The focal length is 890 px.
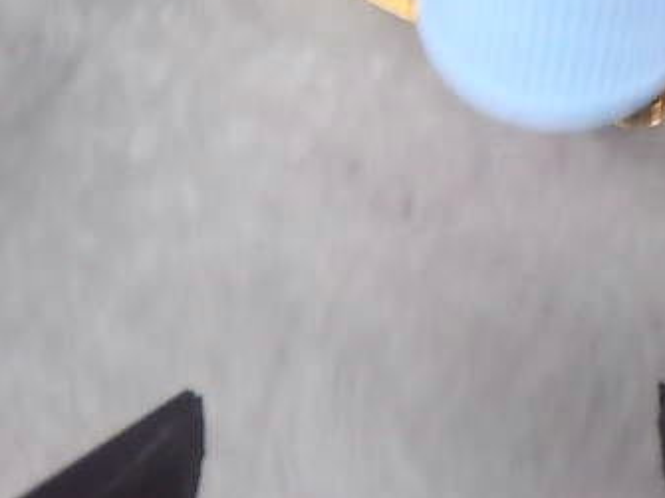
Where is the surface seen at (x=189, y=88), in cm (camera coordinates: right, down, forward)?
(-5.1, -5.8, 32.6)

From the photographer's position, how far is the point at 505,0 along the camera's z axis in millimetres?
210

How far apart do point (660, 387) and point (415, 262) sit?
8.3 centimetres

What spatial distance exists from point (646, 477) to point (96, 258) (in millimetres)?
189

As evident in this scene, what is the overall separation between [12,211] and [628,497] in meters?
0.23

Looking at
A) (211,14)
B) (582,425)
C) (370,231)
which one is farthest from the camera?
(211,14)

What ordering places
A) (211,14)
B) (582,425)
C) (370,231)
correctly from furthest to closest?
(211,14) → (370,231) → (582,425)

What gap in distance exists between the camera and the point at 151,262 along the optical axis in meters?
0.31

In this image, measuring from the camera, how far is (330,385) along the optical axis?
0.920 ft

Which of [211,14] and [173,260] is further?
[211,14]

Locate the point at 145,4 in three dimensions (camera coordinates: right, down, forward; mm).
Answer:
(-69, -92, 342)

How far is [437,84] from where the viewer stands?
0.30m

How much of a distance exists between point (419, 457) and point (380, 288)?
5.3 cm

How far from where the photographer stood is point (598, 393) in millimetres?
259

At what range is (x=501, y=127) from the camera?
0.29 m

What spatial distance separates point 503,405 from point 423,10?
0.12m

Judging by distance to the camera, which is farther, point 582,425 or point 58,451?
point 58,451

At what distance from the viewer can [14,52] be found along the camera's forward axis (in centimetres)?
34.9

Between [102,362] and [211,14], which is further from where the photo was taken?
[211,14]

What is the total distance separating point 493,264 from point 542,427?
0.05m

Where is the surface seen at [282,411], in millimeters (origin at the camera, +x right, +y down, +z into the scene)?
(-15, 50, 282)

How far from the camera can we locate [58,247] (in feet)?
1.05

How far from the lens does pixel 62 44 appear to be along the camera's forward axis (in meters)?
0.34
